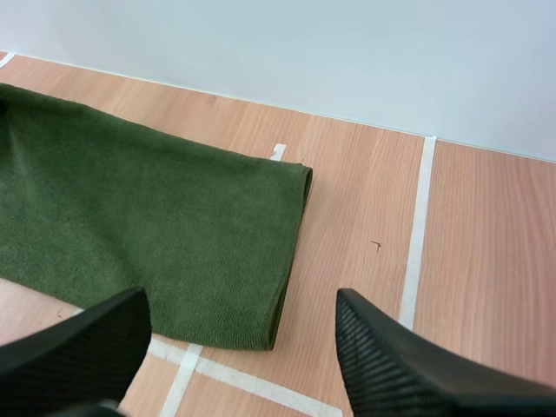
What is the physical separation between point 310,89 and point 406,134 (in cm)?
12.3

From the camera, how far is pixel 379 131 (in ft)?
1.302

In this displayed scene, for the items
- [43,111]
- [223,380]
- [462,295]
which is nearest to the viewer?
[223,380]

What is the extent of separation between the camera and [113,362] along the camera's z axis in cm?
9.0

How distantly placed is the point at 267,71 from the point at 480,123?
0.239 metres

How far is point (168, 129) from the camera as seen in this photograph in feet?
1.350

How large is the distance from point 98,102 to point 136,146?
0.121 meters

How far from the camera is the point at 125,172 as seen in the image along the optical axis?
36.6 centimetres

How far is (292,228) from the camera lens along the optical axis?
322mm

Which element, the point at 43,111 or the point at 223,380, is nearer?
the point at 223,380

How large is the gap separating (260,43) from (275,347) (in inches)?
11.92

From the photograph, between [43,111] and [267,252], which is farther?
[43,111]

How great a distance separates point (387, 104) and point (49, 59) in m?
0.484

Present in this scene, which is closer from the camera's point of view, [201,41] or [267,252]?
[267,252]

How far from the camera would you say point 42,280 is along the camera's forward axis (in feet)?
1.011

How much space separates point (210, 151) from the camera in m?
0.372

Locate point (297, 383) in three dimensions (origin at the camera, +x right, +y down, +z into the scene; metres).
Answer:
(0.012, 0.138, 0.268)

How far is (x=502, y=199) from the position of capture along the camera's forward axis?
13.52 inches

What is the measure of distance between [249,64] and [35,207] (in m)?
0.279

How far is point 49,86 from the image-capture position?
0.461m

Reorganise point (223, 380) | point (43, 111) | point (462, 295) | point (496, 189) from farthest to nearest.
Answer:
1. point (43, 111)
2. point (496, 189)
3. point (462, 295)
4. point (223, 380)

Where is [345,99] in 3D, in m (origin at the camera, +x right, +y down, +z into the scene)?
(0.072, -0.128, 0.384)

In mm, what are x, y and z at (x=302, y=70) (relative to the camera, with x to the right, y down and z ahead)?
(23, -155, 369)
